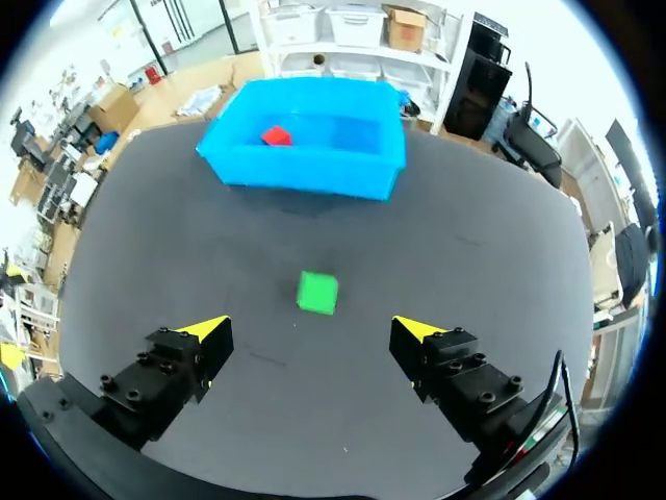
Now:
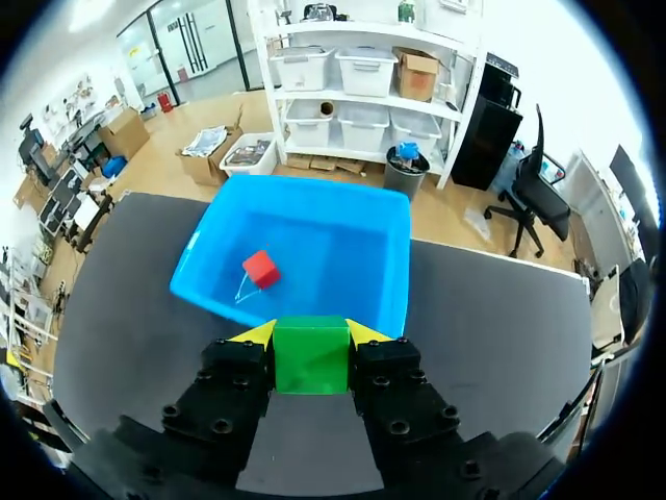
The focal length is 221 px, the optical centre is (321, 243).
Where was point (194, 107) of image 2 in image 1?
[182, 76]
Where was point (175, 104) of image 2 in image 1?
[163, 75]
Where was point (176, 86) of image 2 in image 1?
[162, 59]
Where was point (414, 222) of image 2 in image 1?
hidden
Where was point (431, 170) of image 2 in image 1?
[423, 117]
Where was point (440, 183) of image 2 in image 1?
[433, 130]
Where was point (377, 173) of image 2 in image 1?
hidden
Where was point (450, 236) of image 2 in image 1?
hidden
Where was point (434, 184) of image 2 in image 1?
[427, 131]
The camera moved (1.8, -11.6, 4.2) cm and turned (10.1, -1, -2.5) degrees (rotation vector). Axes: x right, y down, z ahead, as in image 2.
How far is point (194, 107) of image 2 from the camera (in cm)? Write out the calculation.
In image 1: (182, 76)
Lens distortion: too large to triangulate
Depth by eye ~ 241.0 cm
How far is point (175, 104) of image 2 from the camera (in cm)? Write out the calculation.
In image 1: (163, 75)
Lens distortion: too large to triangulate
Depth by eye ~ 260.1 cm
